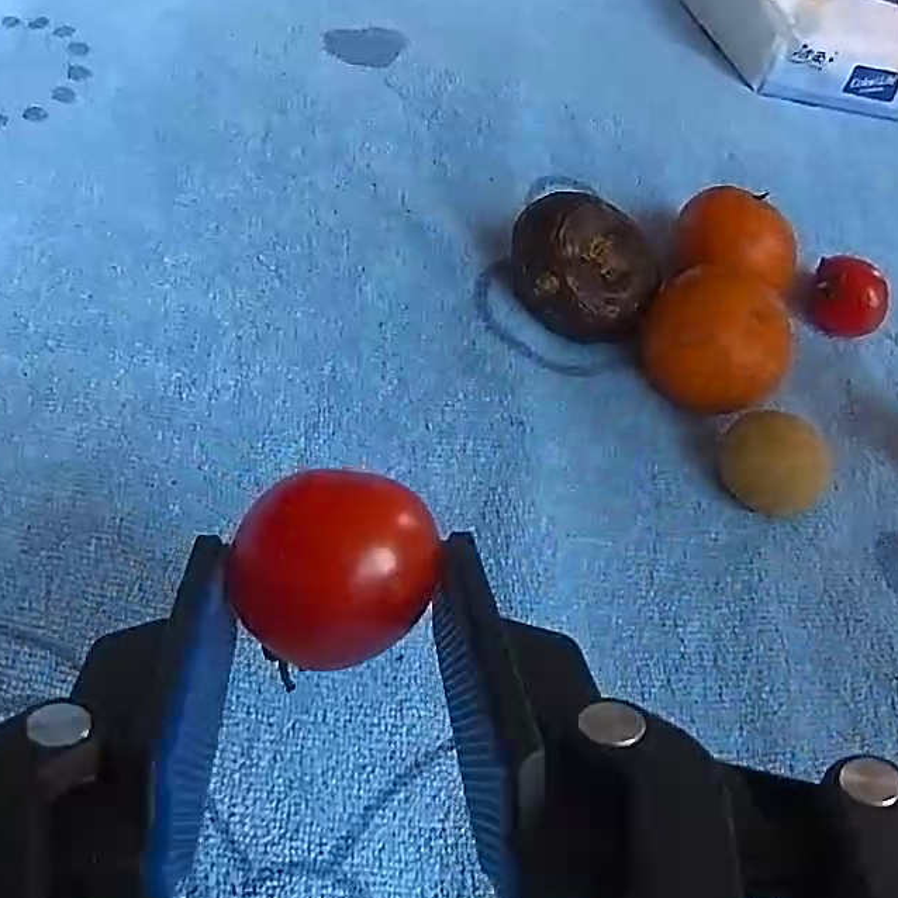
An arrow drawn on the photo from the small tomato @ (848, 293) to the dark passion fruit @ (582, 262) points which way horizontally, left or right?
left

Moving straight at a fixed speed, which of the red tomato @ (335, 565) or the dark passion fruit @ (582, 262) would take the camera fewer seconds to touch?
the red tomato

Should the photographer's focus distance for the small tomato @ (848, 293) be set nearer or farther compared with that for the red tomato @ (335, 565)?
farther

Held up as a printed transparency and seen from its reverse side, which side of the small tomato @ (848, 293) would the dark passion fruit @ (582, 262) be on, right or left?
right

